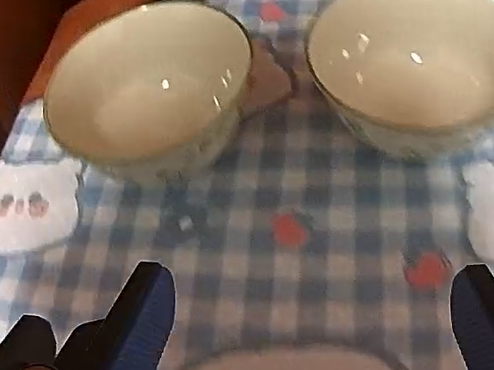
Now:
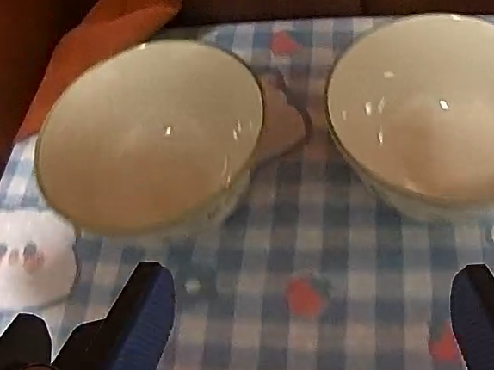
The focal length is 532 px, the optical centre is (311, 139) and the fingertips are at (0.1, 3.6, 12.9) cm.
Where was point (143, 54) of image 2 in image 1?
[143, 15]
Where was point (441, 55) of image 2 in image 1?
[413, 11]
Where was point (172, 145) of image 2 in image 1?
[169, 95]
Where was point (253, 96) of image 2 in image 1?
[243, 49]
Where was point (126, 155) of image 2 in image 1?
[126, 104]
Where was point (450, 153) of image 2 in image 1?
[422, 96]
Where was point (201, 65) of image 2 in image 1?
[197, 24]
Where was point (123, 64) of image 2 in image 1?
[125, 23]
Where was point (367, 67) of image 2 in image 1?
[345, 23]
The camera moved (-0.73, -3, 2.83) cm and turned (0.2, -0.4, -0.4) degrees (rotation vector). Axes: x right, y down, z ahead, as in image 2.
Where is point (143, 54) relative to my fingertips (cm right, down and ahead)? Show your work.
Same point in image 1: (143, 15)
Lens distortion: too large to triangulate
Depth by eye ≈ 29.3 cm
Right of the camera ≈ -9.7 cm
Down from the camera ≈ -4.9 cm
Offset = (right, down, depth) − fingertips = (-9.7, -4.9, 29.3) − (0.1, 3.6, 12.9) = (-9.8, -8.5, 16.4) cm
Is that point where the fingertips would close? no
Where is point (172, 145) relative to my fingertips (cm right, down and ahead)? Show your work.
Same point in image 1: (169, 95)
Lens distortion: small
With the camera's turn undone = (169, 95) rotated by (-0.2, 0.4, 0.4) degrees = (173, 96)
Disparity in y = 96 − 145 = -49 px
Pixels from centre = 96 − 139 = -43 px
Depth = (focal length × move down − pixels from centre × move ahead) / disparity = (532 × (-3) − (-43) × 2.83) / (-49) = (-1596 − (-121.69)) / (-49) = -1474.31 / (-49) = 30.1 cm
Right of the camera ≈ -8.1 cm
Down from the camera ≈ 0.4 cm
Offset = (right, down, depth) − fingertips = (-8.1, 0.4, 30.1) − (0.1, 3.6, 12.9) = (-8.2, -3.2, 17.2) cm
Is that point where the fingertips would close? no
